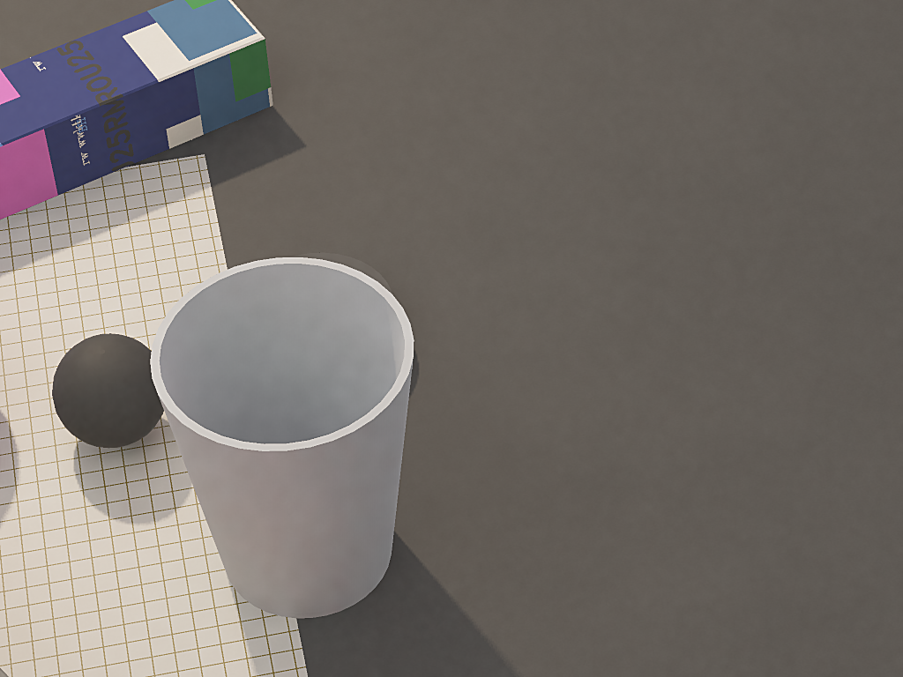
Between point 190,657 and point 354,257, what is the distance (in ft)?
0.66

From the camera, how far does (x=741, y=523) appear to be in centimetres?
89.2

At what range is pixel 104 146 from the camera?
101.8cm

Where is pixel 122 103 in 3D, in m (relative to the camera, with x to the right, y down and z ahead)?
(-0.135, -0.096, 1.008)

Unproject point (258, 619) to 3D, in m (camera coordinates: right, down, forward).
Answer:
(-0.068, 0.099, 0.870)

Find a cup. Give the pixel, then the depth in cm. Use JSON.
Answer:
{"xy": [289, 386], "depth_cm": 87.5}

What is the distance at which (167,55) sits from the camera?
102.1 cm

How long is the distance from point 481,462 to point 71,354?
0.16 m

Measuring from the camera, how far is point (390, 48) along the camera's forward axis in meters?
1.08

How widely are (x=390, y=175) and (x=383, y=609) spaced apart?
0.22m

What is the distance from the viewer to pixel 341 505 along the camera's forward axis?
0.82 m

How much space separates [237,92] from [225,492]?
0.28 meters

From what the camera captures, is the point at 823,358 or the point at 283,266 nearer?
the point at 283,266

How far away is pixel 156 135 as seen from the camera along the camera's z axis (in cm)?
103.0

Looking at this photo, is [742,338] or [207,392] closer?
[207,392]

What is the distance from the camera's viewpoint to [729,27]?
1.08 meters

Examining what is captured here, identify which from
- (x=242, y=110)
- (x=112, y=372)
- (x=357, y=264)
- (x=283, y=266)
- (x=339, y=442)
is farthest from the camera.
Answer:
(x=242, y=110)

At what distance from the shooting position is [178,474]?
0.92 meters
